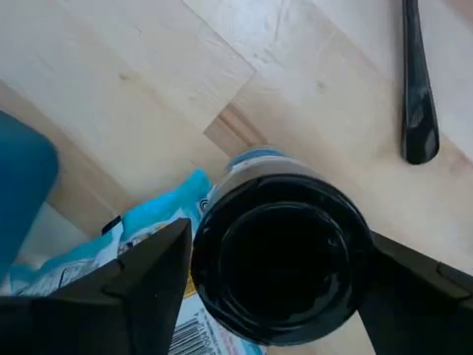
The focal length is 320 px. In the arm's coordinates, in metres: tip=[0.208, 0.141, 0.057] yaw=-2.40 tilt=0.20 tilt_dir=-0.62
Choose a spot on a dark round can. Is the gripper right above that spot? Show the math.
Dark round can: at (281, 258)
Going straight down, the gripper lands at: (267, 233)
Offset right in the image ≈ 0.001 m
Offset up in the image ≈ 0.004 m
Image right, in the arm's axes = (cos(yaw), sin(yaw)) = (cos(-2.40), sin(-2.40)) = (-0.737, -0.675)
Image up, in the arm's axes = (-sin(yaw), cos(yaw)) = (0.675, -0.737)
Move = offset right · image right + offset up · image up = 0.001 · (-0.737, -0.675) + 0.004 · (0.675, -0.737) = (0.002, -0.004) m
New position = tip + move = (0.208, 0.141) + (0.002, -0.004) = (0.210, 0.137) m
Length of the move = √(0.002² + (-0.004)²) = 0.004 m
Lined up (within 0.02 m)? 0.004 < 0.02, so yes
